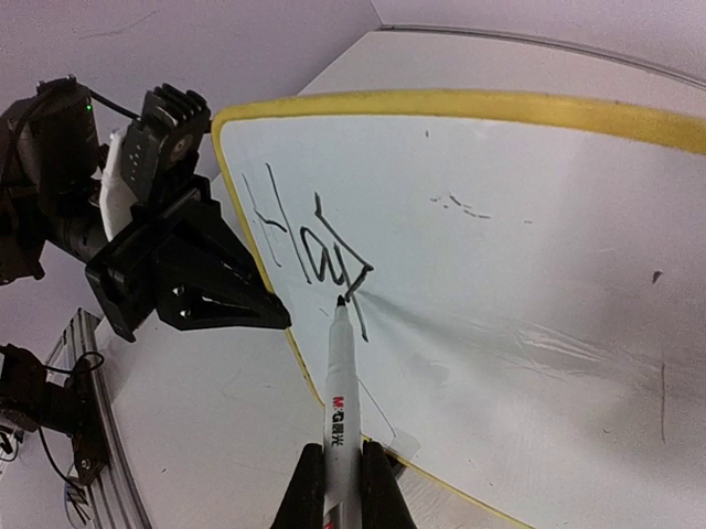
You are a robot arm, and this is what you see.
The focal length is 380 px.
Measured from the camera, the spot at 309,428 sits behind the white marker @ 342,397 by 17.7 cm.
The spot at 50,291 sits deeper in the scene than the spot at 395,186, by 39.1 cm.
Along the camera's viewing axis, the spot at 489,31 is 46.9 cm out.
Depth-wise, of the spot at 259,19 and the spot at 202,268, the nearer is the spot at 202,268.
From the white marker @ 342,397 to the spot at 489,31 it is 57.6 cm.
